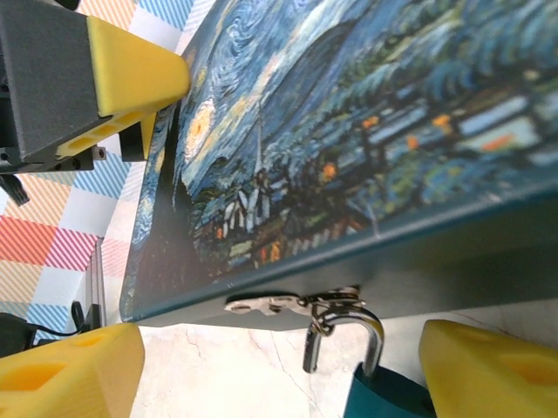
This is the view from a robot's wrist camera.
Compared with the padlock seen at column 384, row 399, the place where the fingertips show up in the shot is higher.
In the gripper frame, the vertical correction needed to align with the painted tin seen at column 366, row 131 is 6.0 cm up.
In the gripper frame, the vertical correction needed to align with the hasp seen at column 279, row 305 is 1.8 cm up.
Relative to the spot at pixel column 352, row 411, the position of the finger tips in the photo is higher.
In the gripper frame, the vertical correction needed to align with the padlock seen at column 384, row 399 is 1.2 cm down.
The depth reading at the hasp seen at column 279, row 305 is 7.8 cm.
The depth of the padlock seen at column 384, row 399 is 9.0 cm.
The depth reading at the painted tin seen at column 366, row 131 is 5.2 cm.
